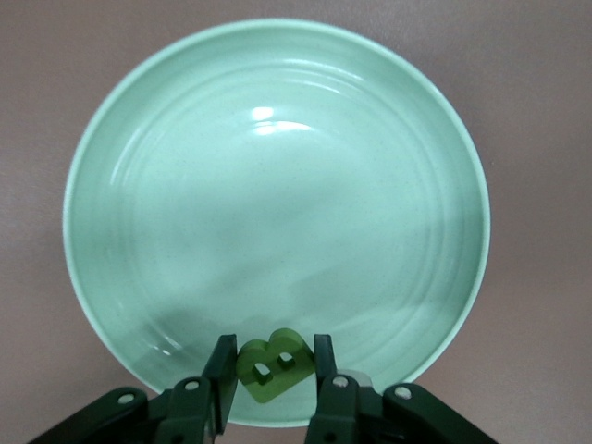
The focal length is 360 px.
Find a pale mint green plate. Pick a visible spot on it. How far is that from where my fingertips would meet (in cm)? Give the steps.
Where the fingertips would meet: pixel (274, 353), depth ≈ 16.4 cm
Pale mint green plate: pixel (274, 176), depth ≈ 17.9 cm
Ahead = object depth − fingertip depth = 17.9 − 16.4 = 1.5 cm
Right of the fingertips ≈ -0.1 cm
Down from the fingertips ≈ -8.3 cm
Total distance = √(ahead² + right² + down²) = √(1.5² + (-0.1)² + (-8.3)²) = 8.4 cm
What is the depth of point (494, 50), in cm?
17.0
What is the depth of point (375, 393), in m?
0.118
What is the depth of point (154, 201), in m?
0.180
